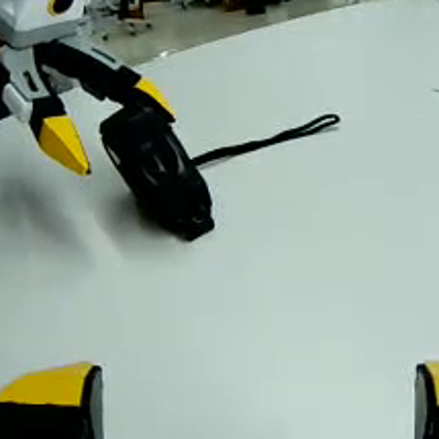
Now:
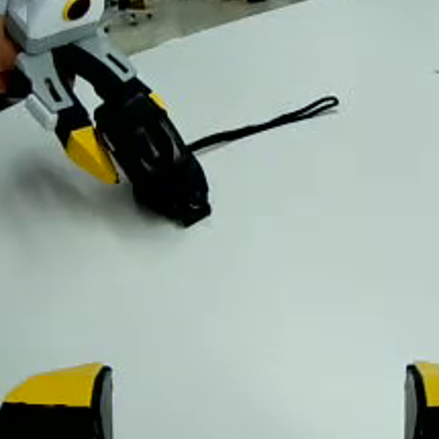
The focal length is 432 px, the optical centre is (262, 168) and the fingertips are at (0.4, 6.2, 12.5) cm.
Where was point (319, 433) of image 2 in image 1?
out of view
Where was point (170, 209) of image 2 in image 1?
[174, 223]
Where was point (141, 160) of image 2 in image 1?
[145, 173]
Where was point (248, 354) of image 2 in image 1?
[249, 367]
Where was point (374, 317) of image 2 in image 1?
[374, 333]
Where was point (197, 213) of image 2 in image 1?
[200, 227]
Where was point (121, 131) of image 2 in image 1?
[126, 145]
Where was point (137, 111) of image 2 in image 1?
[143, 125]
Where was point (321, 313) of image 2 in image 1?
[322, 328]
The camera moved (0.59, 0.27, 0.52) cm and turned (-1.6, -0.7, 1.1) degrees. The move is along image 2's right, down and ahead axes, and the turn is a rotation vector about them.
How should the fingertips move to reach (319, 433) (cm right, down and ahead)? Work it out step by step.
Same point in image 1: out of view, so can't triangulate
Depth ~ 16.7 cm
Right of the camera ~ 2.6 cm
Down from the camera ~ 12.0 cm
From the fingertips = (right, down, depth) - fingertips = (2.6, 12.0, 16.7) - (0.4, 6.2, 12.5) = (2.2, 5.8, 4.2) cm
Between the fingers? no
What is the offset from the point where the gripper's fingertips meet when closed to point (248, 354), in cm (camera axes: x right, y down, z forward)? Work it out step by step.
Same point in image 1: (249, 367)
Lens distortion: too large to triangulate
Depth ~ 21.0 cm
Right of the camera ~ -0.8 cm
Down from the camera ~ 9.7 cm
From the fingertips = (right, down, depth) - fingertips = (-0.8, 9.7, 21.0) - (0.4, 6.2, 12.5) = (-1.2, 3.5, 8.5) cm
Between the fingers? no
